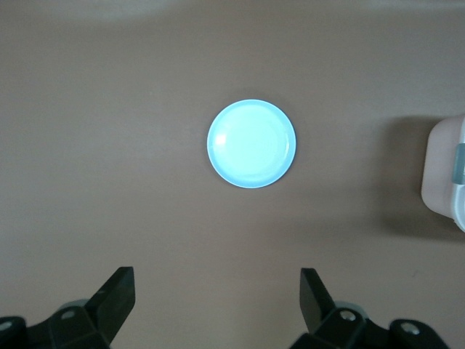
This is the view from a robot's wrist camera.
| the light blue plate breadth (inches) | 7.3 |
| the light blue plate distance from viewpoint (inches) | 23.8 |
